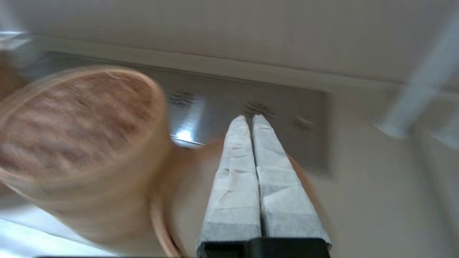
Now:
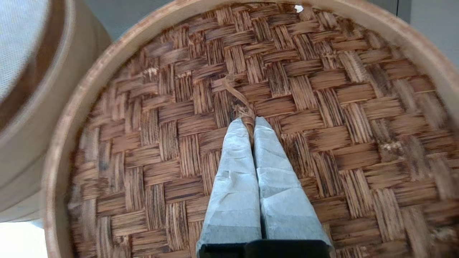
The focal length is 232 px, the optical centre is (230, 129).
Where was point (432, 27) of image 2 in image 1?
[347, 126]
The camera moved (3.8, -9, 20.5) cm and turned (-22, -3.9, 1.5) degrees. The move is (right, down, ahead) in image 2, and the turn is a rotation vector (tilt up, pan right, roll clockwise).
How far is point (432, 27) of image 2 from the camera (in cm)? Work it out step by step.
Match in image 1: (347, 126)
Lens distortion: small
With the camera's turn undone = (347, 126) rotated by (22, 3.9, -1.5) degrees = (378, 26)
Shift in x = 378 - 432 = -54 px
Pixels from centre = 378 - 230 = 148 px
Depth = (focal length × move right - pixels from centre × move ahead) / shift = (232 × 3.8 - 148 × 20.5) / (-54) = (881.6 - 3034) / (-54) = -2152.4 / (-54) = 39.9 cm
